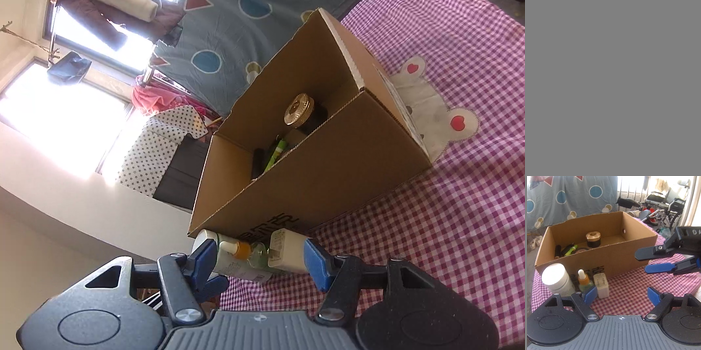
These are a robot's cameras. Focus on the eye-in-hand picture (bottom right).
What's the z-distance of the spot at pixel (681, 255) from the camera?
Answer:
13.8 inches
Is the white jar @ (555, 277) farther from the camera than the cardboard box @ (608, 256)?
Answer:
no
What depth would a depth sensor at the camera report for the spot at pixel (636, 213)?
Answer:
58.7 inches
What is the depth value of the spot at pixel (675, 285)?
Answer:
9.9 inches
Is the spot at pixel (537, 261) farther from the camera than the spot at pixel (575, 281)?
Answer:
no
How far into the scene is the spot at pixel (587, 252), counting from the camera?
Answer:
7.4 inches
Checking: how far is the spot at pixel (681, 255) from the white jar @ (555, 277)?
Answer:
17.2 inches
